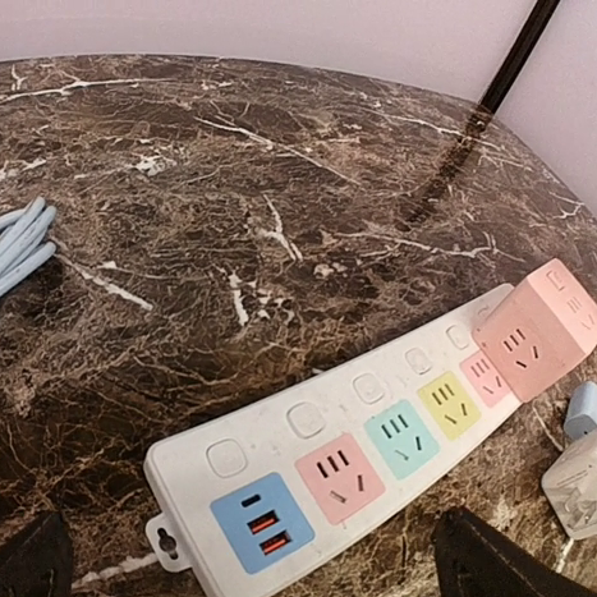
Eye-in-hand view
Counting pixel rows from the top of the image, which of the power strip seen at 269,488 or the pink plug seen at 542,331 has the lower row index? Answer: the pink plug
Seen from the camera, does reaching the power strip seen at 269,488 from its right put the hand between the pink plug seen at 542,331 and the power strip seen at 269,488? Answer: yes
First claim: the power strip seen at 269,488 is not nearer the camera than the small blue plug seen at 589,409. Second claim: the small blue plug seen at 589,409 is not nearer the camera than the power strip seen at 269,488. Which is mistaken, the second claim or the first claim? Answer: the first claim
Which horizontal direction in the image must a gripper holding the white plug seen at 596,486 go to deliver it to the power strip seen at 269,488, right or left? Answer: left
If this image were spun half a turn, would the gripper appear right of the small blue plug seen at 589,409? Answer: yes
